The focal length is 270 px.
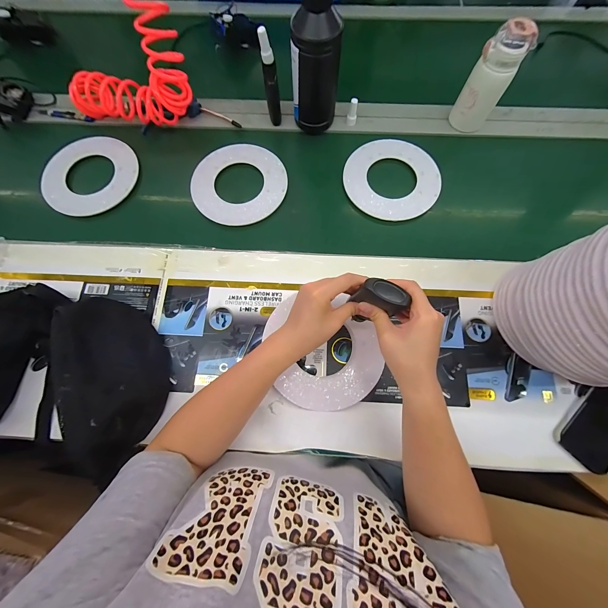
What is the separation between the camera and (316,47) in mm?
449

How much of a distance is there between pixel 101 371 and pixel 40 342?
198 mm

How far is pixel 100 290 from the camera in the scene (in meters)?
0.497

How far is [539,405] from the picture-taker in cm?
42.2

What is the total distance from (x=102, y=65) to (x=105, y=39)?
0.227ft

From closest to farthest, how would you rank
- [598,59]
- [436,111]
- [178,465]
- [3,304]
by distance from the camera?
1. [178,465]
2. [3,304]
3. [436,111]
4. [598,59]

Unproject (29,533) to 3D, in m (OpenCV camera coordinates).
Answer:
(-0.368, 0.307, 0.359)

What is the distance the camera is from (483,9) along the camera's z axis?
701 mm

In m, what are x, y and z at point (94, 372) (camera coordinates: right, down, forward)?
(-0.288, 0.095, 0.369)

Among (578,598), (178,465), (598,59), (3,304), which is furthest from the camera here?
(598,59)

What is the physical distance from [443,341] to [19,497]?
744mm

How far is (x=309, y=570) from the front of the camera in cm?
22.5

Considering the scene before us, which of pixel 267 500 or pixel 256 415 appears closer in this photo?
pixel 267 500

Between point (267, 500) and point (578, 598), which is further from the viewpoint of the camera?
point (578, 598)

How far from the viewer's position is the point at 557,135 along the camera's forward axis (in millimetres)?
587

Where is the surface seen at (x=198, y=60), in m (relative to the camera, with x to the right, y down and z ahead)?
(-0.256, -0.591, 0.652)

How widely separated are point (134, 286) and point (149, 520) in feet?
1.242

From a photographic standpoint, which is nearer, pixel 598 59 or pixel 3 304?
pixel 3 304

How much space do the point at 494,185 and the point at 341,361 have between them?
2.916 ft

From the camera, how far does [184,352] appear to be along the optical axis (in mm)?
461

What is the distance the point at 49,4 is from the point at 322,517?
4.051ft

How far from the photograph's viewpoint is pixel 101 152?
0.582 m

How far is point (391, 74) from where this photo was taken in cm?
96.5
